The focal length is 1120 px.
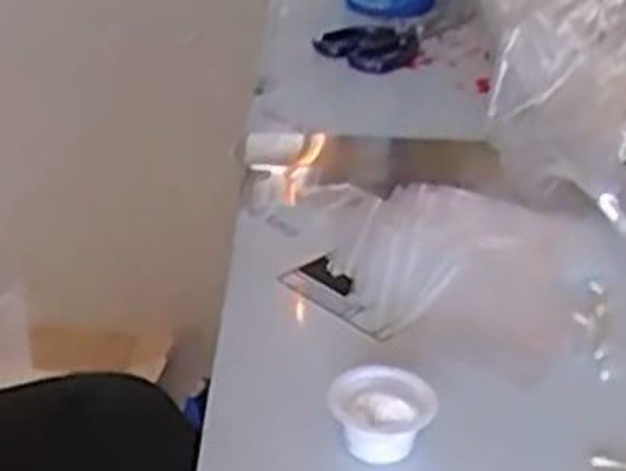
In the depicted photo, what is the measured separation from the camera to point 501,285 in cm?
68.7

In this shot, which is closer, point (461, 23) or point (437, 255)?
point (437, 255)

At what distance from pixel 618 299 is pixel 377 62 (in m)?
0.411

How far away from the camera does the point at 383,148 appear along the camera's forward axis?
1.050 meters

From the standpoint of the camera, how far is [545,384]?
0.609 m

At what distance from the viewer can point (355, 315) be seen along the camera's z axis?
2.217 ft

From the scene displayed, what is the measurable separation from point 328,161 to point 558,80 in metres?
0.303

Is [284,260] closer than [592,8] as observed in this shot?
Yes

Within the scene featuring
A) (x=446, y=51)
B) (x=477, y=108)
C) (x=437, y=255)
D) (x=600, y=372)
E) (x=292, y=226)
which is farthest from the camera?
(x=446, y=51)

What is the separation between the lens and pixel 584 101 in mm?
786

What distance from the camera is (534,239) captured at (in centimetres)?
73.6

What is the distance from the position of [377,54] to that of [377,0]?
0.362ft

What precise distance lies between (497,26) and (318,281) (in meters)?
0.267

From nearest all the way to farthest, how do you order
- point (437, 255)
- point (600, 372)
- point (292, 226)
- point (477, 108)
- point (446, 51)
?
point (600, 372) → point (437, 255) → point (292, 226) → point (477, 108) → point (446, 51)

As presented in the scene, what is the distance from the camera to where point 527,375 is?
61.4cm

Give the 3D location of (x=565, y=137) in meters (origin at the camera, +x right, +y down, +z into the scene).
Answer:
(0.165, -0.064, 0.740)

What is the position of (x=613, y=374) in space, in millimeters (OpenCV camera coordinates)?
(170, 79, 632)

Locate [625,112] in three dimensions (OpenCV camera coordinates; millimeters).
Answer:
(214, -83, 777)

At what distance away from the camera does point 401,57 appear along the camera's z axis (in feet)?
3.432

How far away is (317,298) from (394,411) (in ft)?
0.502

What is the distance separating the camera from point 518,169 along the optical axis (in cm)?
79.6

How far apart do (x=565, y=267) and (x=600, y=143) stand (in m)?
0.088

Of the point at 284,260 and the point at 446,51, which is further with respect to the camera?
the point at 446,51
